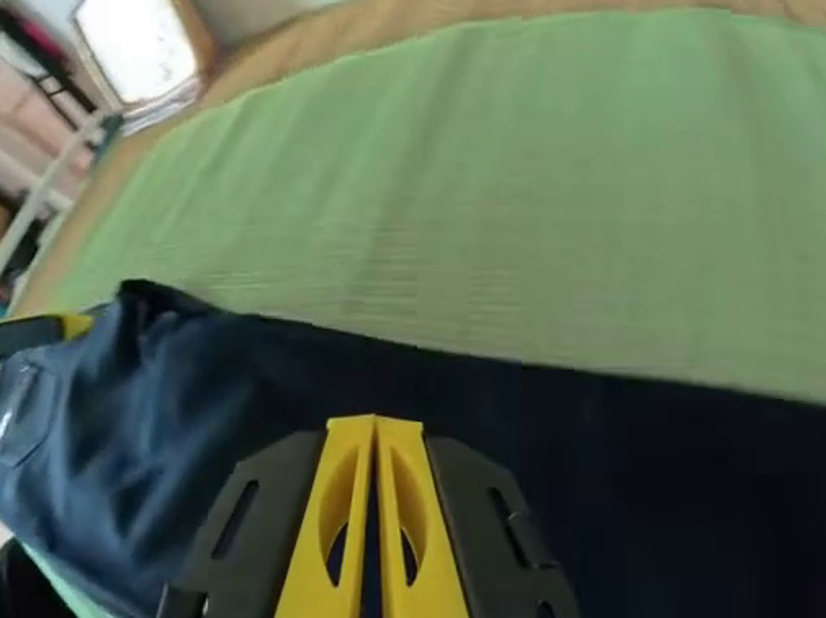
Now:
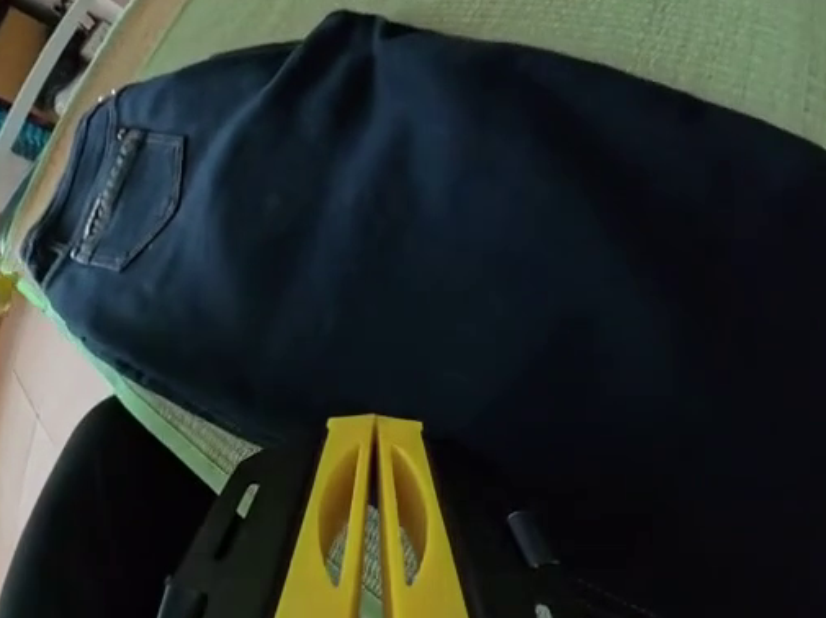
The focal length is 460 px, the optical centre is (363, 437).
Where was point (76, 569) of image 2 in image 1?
out of view
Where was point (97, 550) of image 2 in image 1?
out of view
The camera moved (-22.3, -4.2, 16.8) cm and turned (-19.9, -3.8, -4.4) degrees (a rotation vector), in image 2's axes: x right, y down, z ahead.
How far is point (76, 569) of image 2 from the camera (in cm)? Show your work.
Same point in image 1: out of view, so can't triangulate
Estimated depth ≈ 32.8 cm
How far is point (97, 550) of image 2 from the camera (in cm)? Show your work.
Same point in image 1: out of view, so can't triangulate
Estimated depth ≈ 33.7 cm
